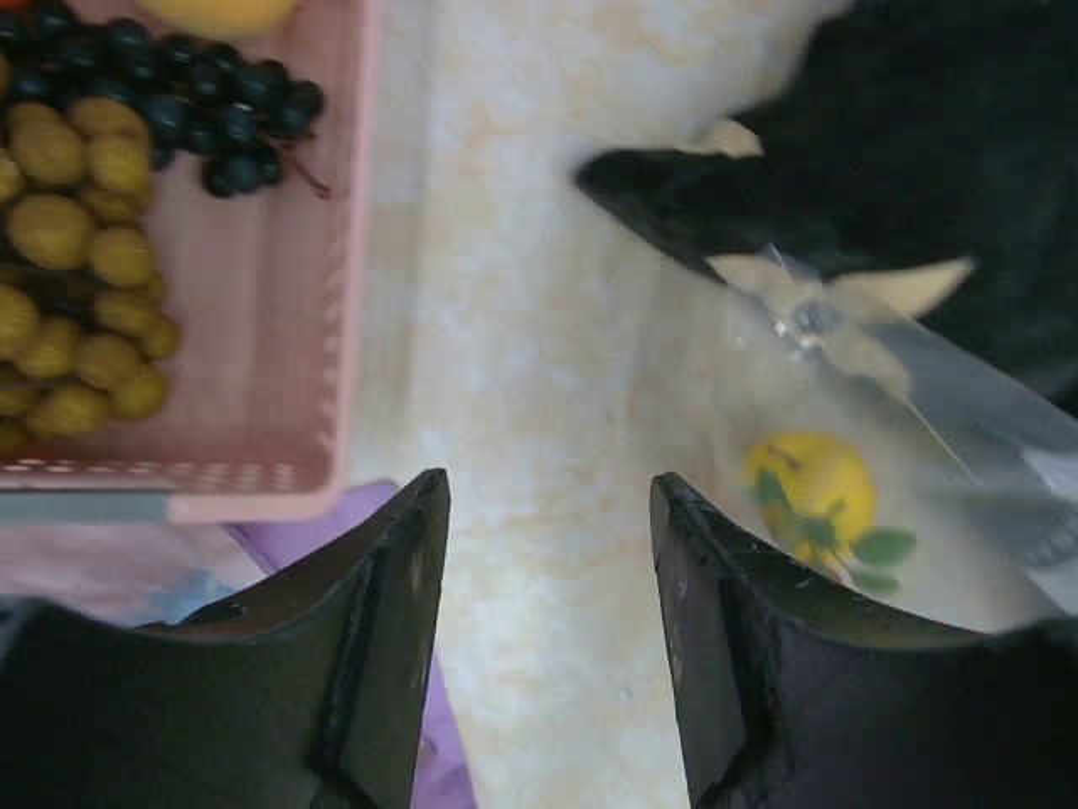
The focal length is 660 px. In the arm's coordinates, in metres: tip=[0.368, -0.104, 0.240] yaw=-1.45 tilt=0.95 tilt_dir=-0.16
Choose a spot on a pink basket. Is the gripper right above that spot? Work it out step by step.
Pink basket: pixel (248, 439)
Going straight down, the gripper lands at: (407, 451)
Offset right in the picture ≈ -0.081 m
Offset up in the picture ≈ 0.008 m
Picture right, in the arm's axes = (cos(yaw), sin(yaw)) = (cos(-1.45), sin(-1.45)) = (0.121, -0.993)
Picture up, in the arm's axes = (-sin(yaw), cos(yaw)) = (0.993, 0.121)
Move = offset right × picture right + offset up × picture up = -0.081 × (0.121, -0.993) + 0.008 × (0.993, 0.121) = (-0.002, 0.081) m
New position = tip + move = (0.368, -0.104) + (-0.002, 0.081) = (0.366, -0.023) m
Length of the move = √((-0.002)² + 0.081²) = 0.081 m
Lined up (within 0.02 m)? 0.081 ≥ 0.02, so no
